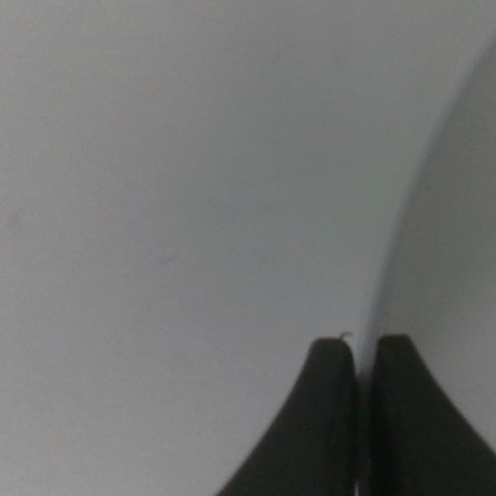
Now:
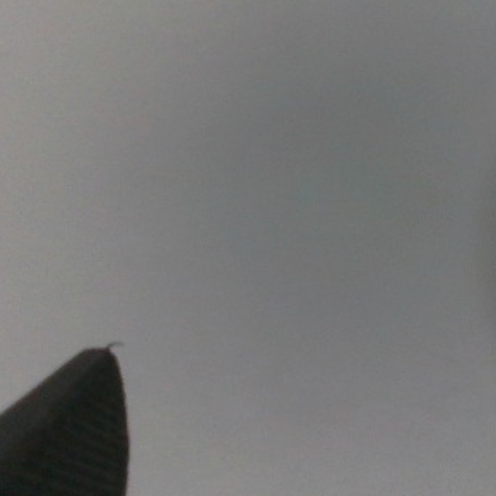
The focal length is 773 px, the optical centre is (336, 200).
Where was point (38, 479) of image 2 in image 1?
on the gripper
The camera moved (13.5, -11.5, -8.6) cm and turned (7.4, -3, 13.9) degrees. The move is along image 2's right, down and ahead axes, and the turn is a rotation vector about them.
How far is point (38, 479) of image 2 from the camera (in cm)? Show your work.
In image 1: it moves with the camera, so can't triangulate
Depth by eye: about 8.9 cm
